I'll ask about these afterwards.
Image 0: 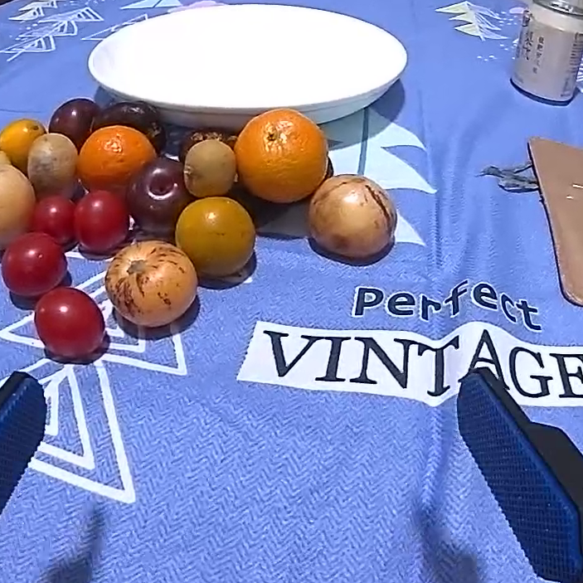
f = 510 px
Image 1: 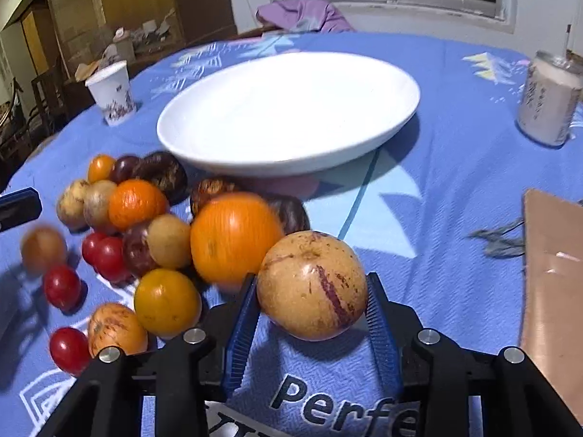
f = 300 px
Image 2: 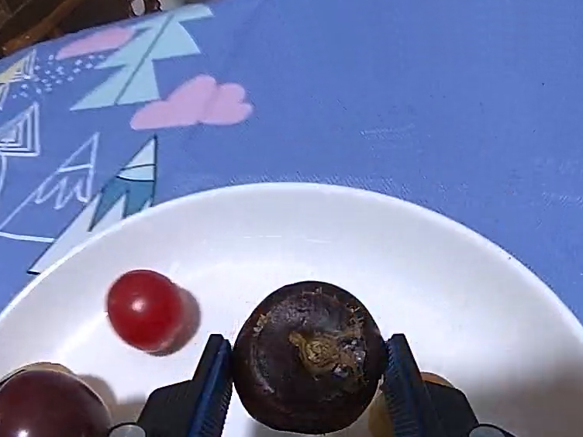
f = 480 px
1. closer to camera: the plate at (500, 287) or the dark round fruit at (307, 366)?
dark round fruit
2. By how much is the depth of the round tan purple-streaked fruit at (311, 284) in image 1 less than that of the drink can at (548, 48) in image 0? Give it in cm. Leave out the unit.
28
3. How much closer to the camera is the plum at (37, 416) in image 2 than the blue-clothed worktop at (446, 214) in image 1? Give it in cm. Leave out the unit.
8
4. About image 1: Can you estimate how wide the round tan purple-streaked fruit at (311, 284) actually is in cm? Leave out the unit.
4
